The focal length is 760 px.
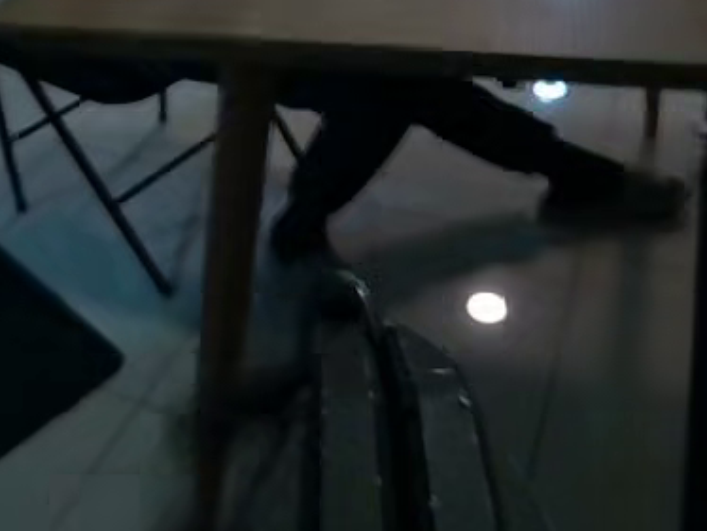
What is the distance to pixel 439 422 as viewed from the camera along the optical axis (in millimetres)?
79

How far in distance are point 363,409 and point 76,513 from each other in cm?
101.7

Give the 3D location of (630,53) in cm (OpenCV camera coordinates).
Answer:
(15.2, -11.6, 41.8)

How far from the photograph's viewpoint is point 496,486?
7.4cm

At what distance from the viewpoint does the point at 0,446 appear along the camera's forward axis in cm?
103.6

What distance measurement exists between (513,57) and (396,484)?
0.390 metres

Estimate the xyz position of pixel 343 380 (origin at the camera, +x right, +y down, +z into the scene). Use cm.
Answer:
(-0.1, 1.3, 8.5)

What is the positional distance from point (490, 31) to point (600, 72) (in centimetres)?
7.0

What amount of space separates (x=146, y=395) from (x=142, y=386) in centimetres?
2.0

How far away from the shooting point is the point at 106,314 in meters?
1.226

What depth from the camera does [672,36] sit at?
429 mm

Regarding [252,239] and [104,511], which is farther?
[104,511]

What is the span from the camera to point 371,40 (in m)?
0.450

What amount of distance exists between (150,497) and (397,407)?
1000 mm

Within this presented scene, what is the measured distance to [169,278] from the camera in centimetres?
127.7

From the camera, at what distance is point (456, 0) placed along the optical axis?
485mm

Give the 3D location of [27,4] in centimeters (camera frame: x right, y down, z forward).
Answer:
(-23.3, -18.6, 52.5)

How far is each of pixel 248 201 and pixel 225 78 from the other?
0.386 ft

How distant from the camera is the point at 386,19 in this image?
47.0cm
